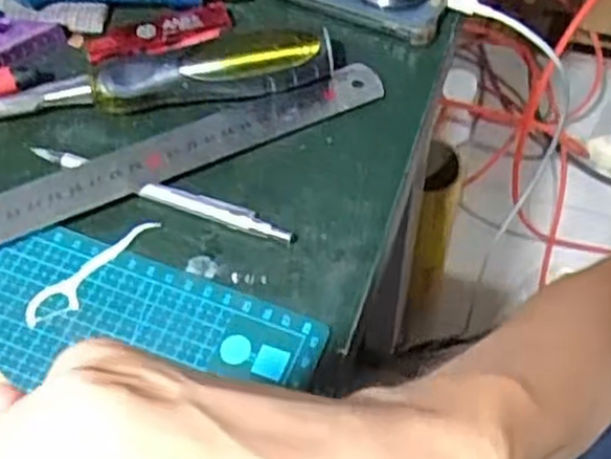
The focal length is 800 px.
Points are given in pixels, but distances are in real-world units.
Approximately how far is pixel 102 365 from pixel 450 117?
0.981m

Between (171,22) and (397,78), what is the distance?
132 millimetres

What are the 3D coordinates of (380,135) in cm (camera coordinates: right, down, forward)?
(4.1, -5.1, 42.8)

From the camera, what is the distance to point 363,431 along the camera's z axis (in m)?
0.187

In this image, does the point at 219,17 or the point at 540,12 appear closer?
the point at 219,17

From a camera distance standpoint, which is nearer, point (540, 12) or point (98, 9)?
point (98, 9)

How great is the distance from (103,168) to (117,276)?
2.35 inches

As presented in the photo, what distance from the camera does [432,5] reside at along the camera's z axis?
453mm

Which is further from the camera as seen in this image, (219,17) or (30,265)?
(219,17)

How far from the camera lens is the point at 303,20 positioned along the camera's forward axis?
0.473m

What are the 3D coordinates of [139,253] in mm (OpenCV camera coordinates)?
(-78, 11, 390)

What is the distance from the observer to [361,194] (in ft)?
1.332

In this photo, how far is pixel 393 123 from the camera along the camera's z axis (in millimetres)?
430

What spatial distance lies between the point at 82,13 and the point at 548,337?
1.080 feet

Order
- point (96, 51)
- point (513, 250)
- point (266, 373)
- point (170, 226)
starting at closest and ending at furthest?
1. point (266, 373)
2. point (170, 226)
3. point (96, 51)
4. point (513, 250)

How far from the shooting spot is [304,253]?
0.389m

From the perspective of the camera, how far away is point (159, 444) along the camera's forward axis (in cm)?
16.0

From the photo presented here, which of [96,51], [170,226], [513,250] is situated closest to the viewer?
[170,226]

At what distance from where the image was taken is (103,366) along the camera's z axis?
0.567 ft

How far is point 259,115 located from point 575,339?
0.217 meters

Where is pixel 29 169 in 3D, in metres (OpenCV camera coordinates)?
(-0.138, -0.031, 0.417)

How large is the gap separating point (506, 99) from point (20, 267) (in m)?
1.103

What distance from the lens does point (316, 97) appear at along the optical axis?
433 mm
